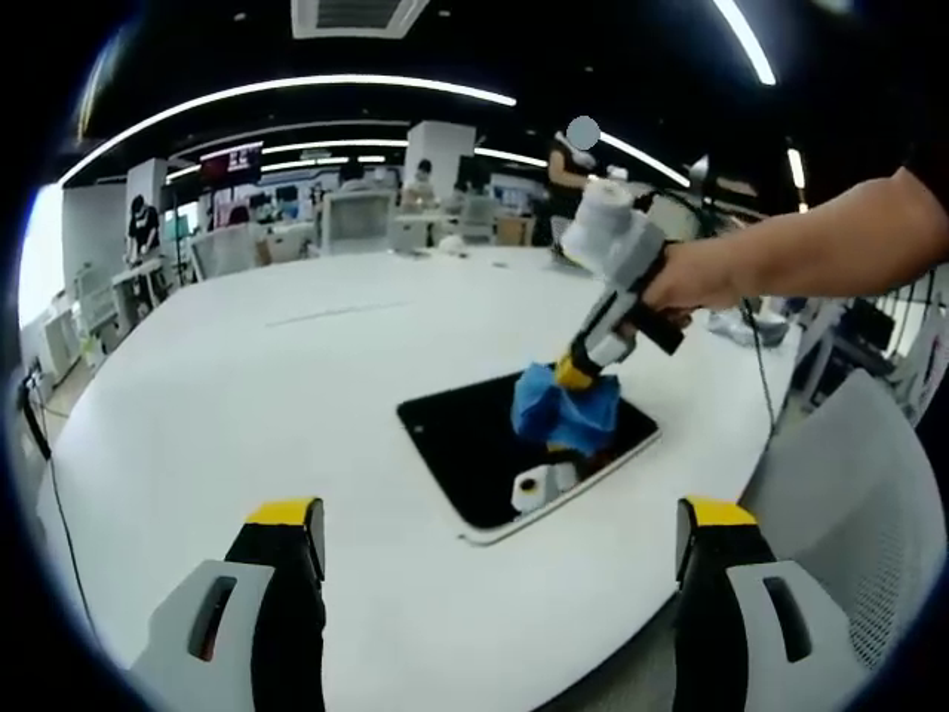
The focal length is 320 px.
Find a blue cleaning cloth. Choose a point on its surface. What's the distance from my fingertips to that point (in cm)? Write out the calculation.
Where the fingertips would meet: pixel (485, 483), depth ≈ 12.4 cm
Blue cleaning cloth: pixel (549, 414), depth ≈ 28.7 cm
Ahead = object depth - fingertip depth = 28.7 - 12.4 = 16.3 cm
Right of the fingertips ≈ 5.6 cm
Down from the fingertips ≈ -0.2 cm
Straight-line distance = sqrt(ahead^2 + right^2 + down^2) = sqrt(16.3^2 + 5.6^2 + (-0.2)^2) = 17.2 cm
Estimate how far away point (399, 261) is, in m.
0.910
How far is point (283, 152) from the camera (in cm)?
388.1
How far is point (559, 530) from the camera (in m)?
0.197
